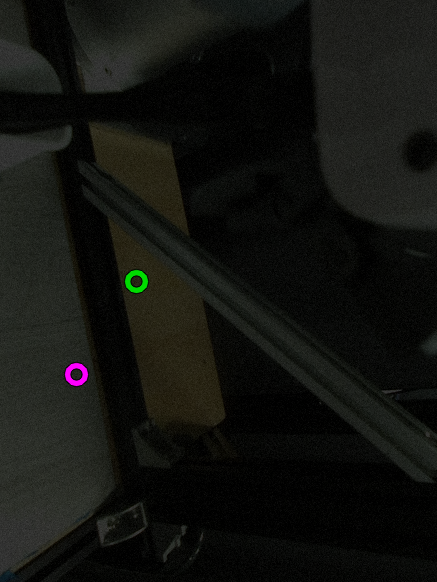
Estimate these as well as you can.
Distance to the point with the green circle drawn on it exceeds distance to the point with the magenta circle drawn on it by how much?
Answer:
Roughly 2.8 inches.
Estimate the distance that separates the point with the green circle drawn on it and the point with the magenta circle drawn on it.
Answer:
Around 3.9 inches.
